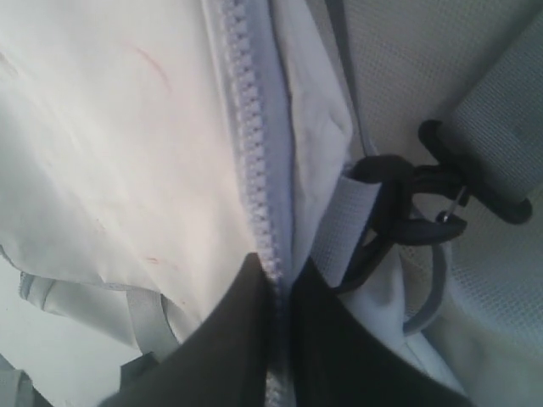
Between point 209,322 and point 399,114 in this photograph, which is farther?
point 399,114

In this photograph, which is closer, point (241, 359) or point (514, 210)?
point (241, 359)

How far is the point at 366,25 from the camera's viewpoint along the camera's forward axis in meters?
0.17

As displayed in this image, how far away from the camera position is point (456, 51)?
0.527 ft

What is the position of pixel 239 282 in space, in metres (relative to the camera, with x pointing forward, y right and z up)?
(0.100, -0.007, -0.024)

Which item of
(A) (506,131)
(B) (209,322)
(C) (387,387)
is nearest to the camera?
(C) (387,387)

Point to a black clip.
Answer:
(398, 203)

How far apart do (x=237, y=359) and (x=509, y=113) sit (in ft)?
0.44

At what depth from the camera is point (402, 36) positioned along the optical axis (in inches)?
6.61

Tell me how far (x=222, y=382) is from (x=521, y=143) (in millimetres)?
137

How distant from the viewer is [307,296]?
3.62 inches

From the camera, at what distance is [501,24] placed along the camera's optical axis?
0.497 feet

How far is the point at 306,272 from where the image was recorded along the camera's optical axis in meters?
0.11

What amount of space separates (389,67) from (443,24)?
25mm

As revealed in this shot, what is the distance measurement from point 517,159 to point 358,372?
0.392ft

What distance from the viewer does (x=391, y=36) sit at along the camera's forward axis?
17.0cm

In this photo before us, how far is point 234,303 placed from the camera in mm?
91

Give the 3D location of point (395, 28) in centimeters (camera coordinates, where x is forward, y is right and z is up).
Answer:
(16.8, 5.0, 6.2)
